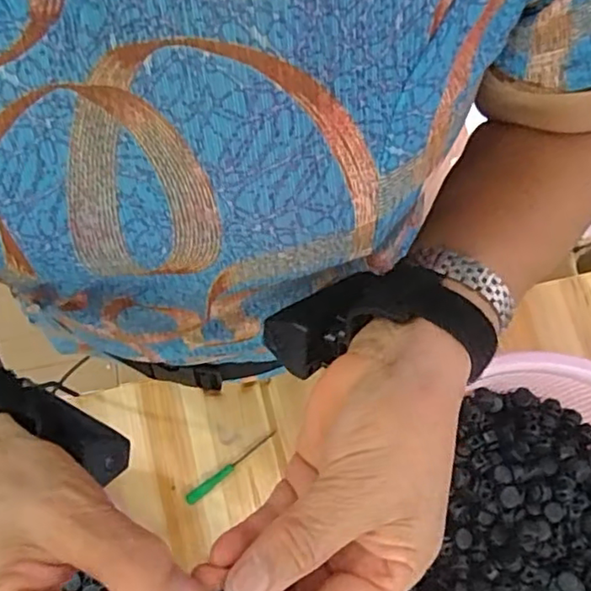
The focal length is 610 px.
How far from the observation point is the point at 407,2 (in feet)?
0.600

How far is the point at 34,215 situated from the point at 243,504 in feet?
1.277

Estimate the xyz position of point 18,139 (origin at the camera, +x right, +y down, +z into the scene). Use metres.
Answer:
(-0.094, -0.053, 0.207)

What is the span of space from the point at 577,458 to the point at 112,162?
1.531ft

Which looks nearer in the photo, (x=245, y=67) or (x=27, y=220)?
(x=245, y=67)

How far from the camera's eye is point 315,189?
0.224 m

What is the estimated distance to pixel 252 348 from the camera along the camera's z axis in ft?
1.276

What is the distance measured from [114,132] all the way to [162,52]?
3.5 cm

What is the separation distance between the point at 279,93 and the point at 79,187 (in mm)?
83

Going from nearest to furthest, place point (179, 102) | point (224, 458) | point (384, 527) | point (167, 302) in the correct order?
point (179, 102) → point (384, 527) → point (167, 302) → point (224, 458)

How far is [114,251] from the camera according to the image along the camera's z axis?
0.828 feet

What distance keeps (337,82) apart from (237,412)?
0.413 metres

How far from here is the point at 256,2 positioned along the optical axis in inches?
6.86

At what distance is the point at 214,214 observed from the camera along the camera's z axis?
0.232 metres

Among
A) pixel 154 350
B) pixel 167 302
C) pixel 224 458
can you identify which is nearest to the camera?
pixel 167 302

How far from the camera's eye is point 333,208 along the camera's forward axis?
0.232m

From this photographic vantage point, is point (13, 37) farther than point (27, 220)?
No

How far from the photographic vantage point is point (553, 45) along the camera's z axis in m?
0.230

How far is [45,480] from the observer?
0.723 feet

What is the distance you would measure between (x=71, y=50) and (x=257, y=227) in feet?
0.286

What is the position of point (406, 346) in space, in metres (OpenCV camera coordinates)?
(0.046, 0.021, 0.252)

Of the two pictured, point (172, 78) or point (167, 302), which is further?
point (167, 302)

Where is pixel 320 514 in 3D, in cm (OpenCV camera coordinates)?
(0.9, 8.0, 22.1)
